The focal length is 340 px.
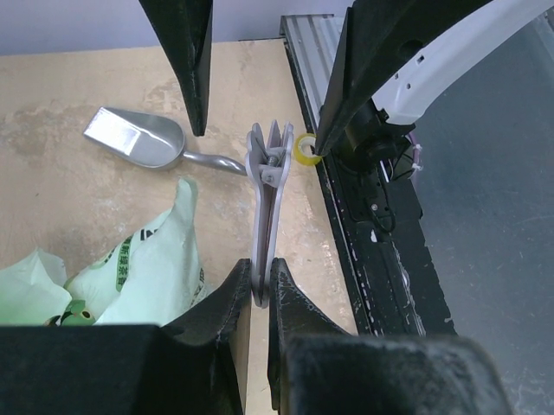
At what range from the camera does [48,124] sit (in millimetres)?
487

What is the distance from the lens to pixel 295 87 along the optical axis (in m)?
0.567

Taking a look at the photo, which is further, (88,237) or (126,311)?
(88,237)

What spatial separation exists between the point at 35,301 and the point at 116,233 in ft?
0.490

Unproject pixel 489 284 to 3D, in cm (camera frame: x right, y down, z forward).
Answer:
(30.0, 10.6, 48.1)

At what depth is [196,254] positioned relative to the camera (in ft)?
0.895

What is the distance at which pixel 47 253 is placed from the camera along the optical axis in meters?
0.355

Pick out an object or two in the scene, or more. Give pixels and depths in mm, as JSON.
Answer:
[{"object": "grey clip", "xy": [264, 207], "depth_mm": 172}]

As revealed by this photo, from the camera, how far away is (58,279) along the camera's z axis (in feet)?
1.063

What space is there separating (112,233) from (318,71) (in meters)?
0.415

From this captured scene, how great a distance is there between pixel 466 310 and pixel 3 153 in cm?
68.0

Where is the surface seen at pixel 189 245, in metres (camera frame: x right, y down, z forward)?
(-0.073, 0.028, 0.267)

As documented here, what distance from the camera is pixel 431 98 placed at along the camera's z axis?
0.343m

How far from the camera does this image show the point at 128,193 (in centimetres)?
46.8

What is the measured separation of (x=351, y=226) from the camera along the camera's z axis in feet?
1.605

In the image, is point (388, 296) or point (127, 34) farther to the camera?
point (127, 34)

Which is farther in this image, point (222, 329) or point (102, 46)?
point (102, 46)

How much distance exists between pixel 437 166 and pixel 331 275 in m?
0.252
